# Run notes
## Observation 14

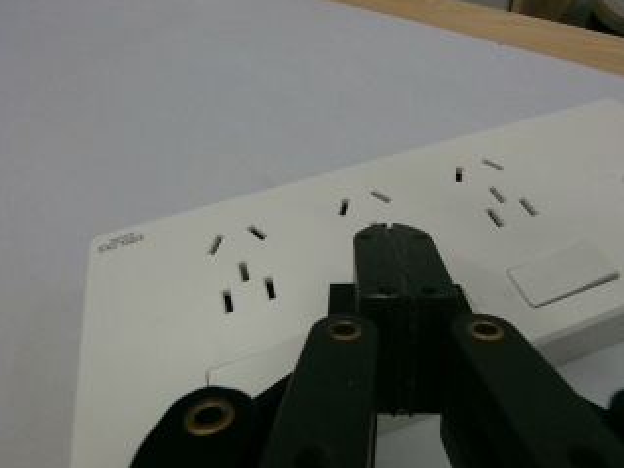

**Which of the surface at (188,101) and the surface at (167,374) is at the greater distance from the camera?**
the surface at (188,101)

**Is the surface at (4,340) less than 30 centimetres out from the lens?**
yes

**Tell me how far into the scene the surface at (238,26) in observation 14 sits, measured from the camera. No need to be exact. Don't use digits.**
thirty-one centimetres

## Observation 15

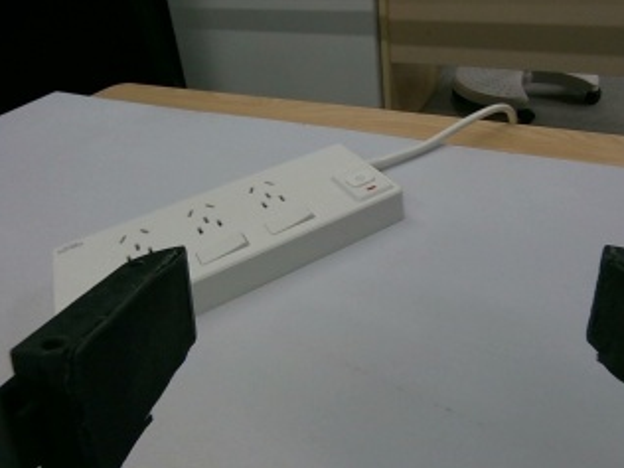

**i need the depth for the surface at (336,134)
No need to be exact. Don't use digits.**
forty centimetres

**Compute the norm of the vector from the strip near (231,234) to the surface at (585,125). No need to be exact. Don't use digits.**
one hundred sixty-nine centimetres

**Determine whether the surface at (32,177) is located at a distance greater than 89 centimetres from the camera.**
no

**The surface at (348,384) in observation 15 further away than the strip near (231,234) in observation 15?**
no

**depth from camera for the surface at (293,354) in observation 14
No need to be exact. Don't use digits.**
eleven centimetres

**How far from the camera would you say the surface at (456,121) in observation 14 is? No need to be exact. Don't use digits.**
twenty-one centimetres

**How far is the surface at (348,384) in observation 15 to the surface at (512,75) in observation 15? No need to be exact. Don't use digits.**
one hundred eighty-three centimetres

